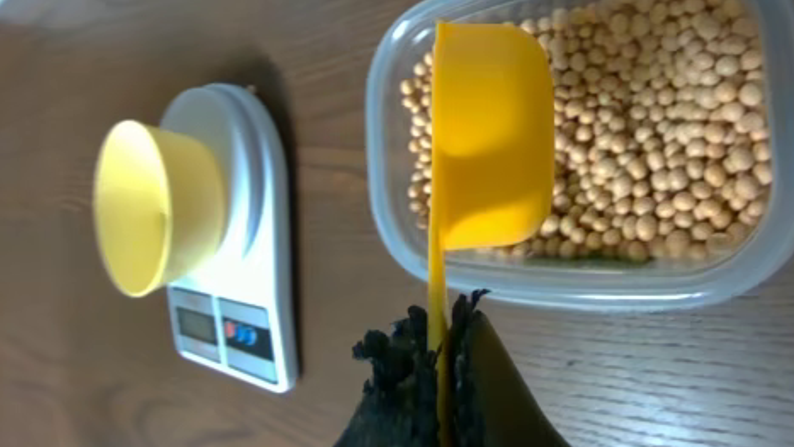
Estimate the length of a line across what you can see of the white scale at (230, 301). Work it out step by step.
Physical span ~ 21.8 cm
Edges: (219, 83), (235, 375)
Span in pixels = sqrt((235 - 219)**2 + (375 - 83)**2) = 292 px
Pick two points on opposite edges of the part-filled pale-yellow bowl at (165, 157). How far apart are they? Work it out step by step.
Physical span ~ 10.0 cm
Edges: (159, 130), (159, 286)
Span in pixels = 286 - 130 = 156 px
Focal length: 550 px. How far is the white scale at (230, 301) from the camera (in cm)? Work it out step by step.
Distance = focal length * physical span / span in pixels = 550 * 21.8 / 292 = 41.1 cm
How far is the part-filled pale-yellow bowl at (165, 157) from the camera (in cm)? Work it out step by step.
Distance = focal length * physical span / span in pixels = 550 * 10.0 / 156 = 35.3 cm
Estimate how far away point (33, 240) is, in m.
0.767
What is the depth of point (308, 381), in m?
0.383
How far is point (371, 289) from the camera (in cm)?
34.2
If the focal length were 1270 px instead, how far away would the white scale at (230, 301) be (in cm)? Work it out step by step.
Distance = focal length * physical span / span in pixels = 1270 * 21.8 / 292 = 94.8 cm
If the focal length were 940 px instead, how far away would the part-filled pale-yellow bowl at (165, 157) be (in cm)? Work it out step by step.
Distance = focal length * physical span / span in pixels = 940 * 10.0 / 156 = 60.3 cm
